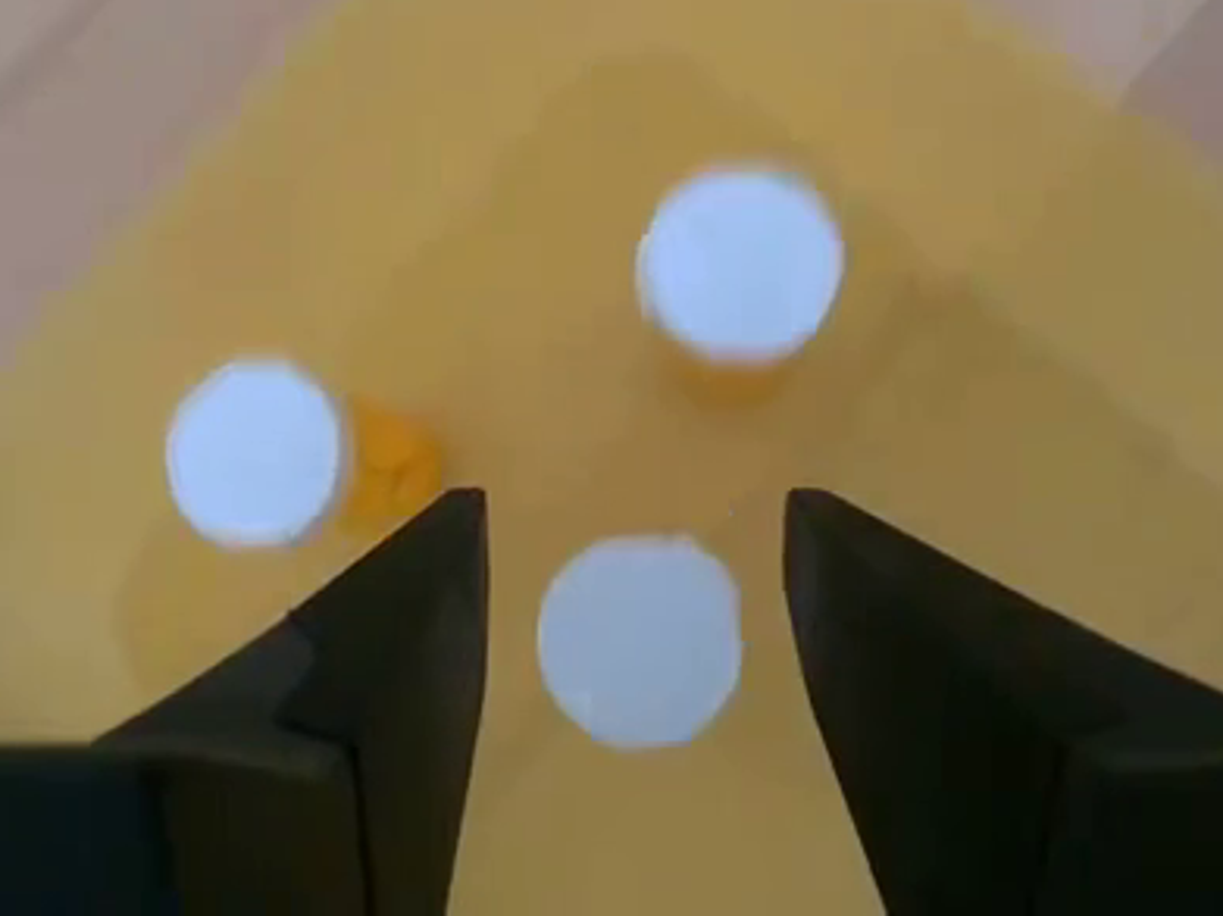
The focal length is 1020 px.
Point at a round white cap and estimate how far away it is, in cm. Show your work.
Location: (642, 623)
Edges: (639, 539), (639, 748)
Span in pixels = 748 - 539 = 209 px
Real span ≈ 2.6 cm
Depth = focal length × real span / span in pixels = 1020 × 2.6 / 209 = 12.7 cm
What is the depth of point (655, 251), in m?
0.134
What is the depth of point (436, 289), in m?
0.204
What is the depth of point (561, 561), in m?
0.193
